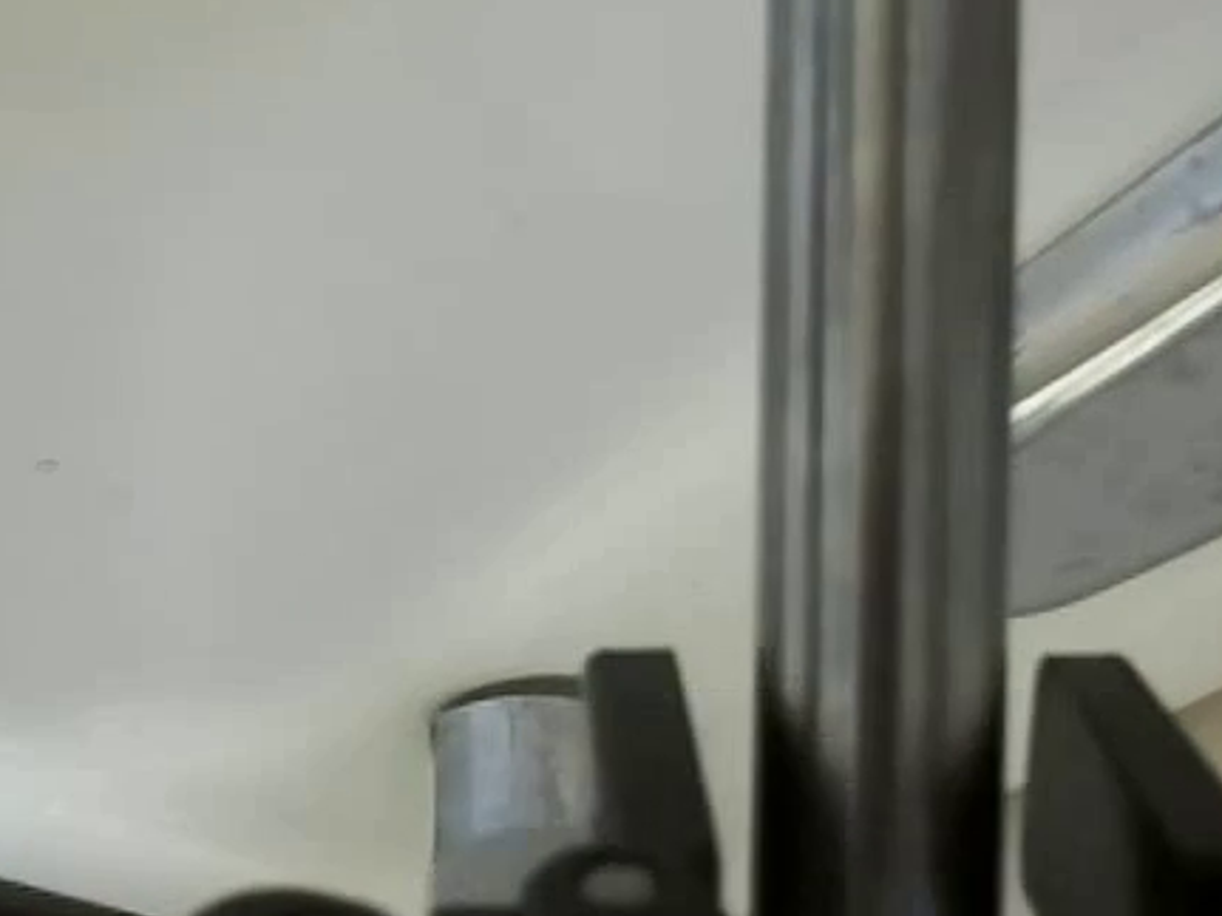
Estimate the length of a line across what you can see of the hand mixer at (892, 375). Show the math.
Physical size: about 1.9 cm
Edges: (762, 375), (1011, 375)
Size in pixels = 1011 - 762 = 249 px
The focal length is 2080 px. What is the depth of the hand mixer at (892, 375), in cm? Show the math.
Depth = focal length * physical size / size in pixels = 2080 * 1.9 / 249 = 15.9 cm
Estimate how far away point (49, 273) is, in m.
0.427
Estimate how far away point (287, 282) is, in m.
0.409
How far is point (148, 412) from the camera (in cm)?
41.7
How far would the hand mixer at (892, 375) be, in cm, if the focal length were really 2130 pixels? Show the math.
Depth = focal length * physical size / size in pixels = 2130 * 1.9 / 249 = 16.3 cm
